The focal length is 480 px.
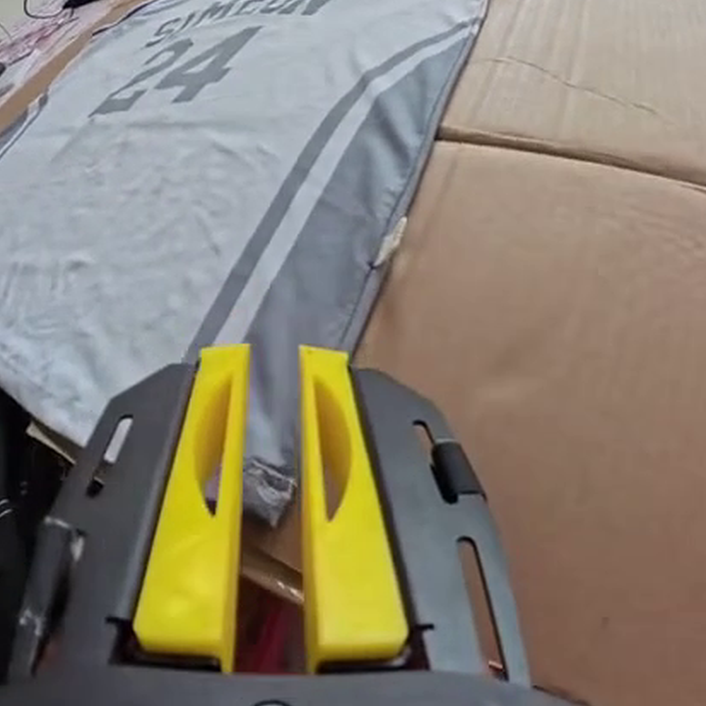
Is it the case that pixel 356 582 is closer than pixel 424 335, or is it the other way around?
pixel 356 582

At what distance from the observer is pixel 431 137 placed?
0.966ft

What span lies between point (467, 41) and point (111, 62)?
53.7 centimetres

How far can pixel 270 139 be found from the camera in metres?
0.344

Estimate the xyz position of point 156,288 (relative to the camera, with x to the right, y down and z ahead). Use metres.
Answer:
(-0.129, -0.044, 0.300)

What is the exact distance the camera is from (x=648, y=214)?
0.235 metres

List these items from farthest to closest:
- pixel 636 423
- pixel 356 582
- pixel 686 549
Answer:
pixel 636 423
pixel 686 549
pixel 356 582

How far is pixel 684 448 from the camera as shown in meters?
0.182

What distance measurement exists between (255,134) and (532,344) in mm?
266

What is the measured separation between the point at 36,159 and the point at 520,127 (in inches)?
21.26

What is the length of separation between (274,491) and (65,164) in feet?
1.482

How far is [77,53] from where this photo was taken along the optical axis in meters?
0.725

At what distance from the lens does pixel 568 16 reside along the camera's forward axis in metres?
0.355

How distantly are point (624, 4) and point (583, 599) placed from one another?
0.486m

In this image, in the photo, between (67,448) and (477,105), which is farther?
(477,105)

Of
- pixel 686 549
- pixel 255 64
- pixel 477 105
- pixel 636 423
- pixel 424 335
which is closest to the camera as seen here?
pixel 686 549

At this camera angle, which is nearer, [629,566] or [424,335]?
[629,566]

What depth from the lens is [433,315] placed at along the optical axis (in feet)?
0.796

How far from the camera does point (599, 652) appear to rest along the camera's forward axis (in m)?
0.158

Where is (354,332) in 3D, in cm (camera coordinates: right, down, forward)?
(0.1, -1.0, 24.0)

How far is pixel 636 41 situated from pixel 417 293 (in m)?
0.305

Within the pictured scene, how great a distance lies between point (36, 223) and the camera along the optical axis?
0.404 m

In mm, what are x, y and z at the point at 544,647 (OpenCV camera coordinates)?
(80, 114, 165)
